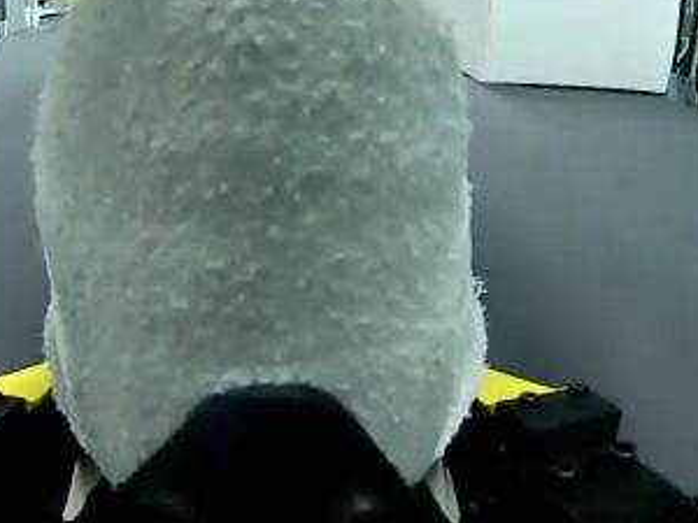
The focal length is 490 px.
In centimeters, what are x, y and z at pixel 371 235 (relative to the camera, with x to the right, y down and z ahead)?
(0.3, -0.3, 6.4)

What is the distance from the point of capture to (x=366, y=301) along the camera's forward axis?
6.6 centimetres

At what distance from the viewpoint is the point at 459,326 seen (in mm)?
75

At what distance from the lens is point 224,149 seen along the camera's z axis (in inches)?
2.17

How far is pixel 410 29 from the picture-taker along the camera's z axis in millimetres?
60

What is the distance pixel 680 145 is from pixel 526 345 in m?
0.338

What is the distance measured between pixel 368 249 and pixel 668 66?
2.112ft

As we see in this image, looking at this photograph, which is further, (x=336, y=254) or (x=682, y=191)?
(x=682, y=191)

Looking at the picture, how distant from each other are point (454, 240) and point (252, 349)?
3.3cm

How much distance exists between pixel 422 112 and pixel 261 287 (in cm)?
3.1

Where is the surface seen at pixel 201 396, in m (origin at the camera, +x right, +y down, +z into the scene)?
(-0.019, 0.019, 0.062)

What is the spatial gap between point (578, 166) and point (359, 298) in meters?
0.286

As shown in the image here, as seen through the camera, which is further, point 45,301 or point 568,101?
point 568,101

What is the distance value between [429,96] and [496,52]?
0.427 m

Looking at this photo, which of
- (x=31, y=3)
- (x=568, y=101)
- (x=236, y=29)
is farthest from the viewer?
(x=31, y=3)

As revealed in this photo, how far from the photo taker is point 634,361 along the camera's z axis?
0.514ft

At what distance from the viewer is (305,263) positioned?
6.1cm

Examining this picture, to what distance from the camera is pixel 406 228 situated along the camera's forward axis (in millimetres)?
66

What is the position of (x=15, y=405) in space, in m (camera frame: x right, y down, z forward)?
(-0.056, 0.028, 0.068)

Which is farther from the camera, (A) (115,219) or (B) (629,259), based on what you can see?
(B) (629,259)

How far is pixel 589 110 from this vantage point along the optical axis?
410 mm

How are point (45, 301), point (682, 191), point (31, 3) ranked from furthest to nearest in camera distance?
point (31, 3) → point (682, 191) → point (45, 301)

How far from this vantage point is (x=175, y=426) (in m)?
0.062
